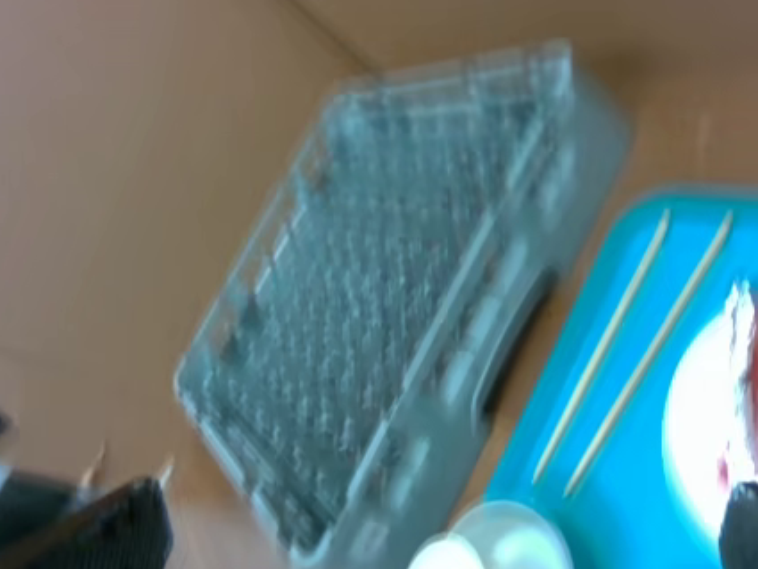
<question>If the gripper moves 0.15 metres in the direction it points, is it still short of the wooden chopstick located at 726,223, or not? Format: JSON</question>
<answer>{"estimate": true}</answer>
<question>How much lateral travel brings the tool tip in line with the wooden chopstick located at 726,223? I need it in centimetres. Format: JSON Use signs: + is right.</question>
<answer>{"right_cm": 21.2}</answer>
